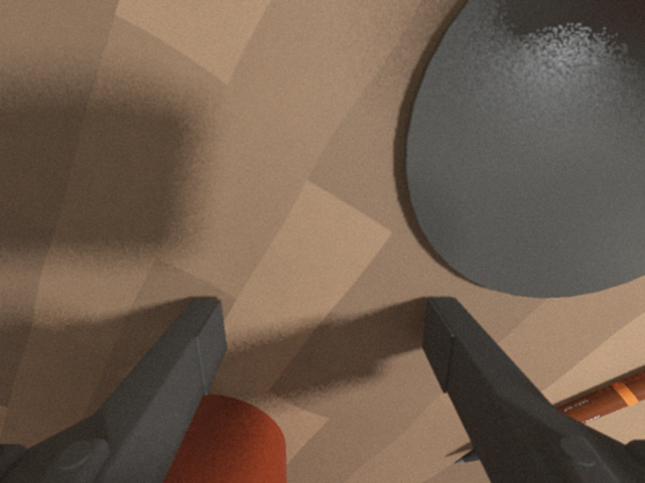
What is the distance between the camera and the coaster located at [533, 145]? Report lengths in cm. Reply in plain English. The scene depth at the coaster is 8.1 cm.
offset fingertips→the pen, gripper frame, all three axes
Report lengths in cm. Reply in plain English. Relative to the jaws and in their own frame, the pen is 10.0 cm right, 3.3 cm down and 0.2 cm back.
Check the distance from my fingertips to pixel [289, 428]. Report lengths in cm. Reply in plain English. The separation between the fingertips and pixel [289, 428] measures 6.1 cm.
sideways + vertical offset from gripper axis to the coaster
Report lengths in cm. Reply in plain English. The in-plane displacement between the gripper axis and the coaster amounts to 5.3 cm right and 5.8 cm up.
